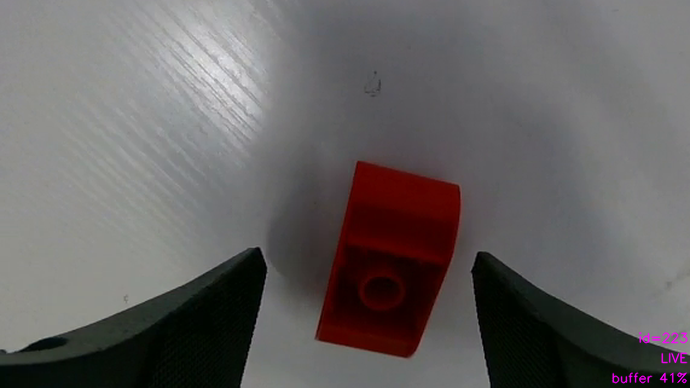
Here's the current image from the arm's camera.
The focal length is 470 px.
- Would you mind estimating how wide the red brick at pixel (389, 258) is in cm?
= 3.1
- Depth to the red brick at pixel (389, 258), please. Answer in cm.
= 13.7
